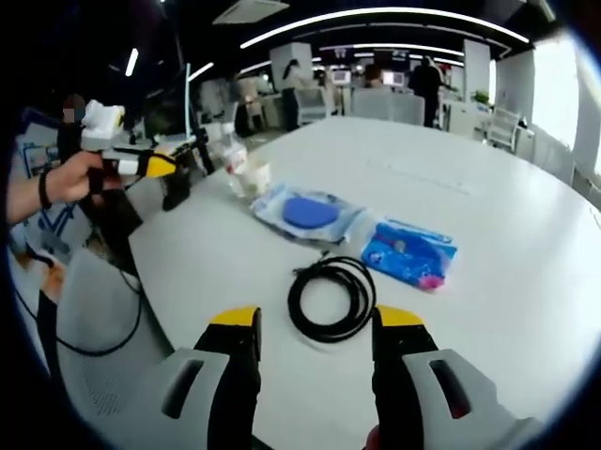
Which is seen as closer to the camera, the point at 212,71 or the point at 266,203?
the point at 266,203

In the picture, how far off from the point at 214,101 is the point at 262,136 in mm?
1716

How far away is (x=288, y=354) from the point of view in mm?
185

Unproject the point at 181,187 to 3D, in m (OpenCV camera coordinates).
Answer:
(-0.391, -0.099, 0.512)

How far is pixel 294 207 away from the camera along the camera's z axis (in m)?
0.379

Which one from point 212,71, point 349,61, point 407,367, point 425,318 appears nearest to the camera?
point 407,367

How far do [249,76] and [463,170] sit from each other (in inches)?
193.31

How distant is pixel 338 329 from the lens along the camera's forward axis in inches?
7.71

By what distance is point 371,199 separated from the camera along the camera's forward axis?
1.277 ft

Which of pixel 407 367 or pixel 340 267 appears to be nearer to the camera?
pixel 407 367

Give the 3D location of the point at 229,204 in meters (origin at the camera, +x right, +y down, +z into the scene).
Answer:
(-0.189, -0.034, 0.442)

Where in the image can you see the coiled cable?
(331,298)

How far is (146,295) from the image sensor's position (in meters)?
0.252

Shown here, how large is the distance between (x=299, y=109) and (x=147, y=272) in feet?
8.980

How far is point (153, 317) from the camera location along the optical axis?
8.82 inches

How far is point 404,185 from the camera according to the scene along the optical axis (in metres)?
0.417

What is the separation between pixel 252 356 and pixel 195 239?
1.182ft

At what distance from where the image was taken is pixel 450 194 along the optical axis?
0.370 metres
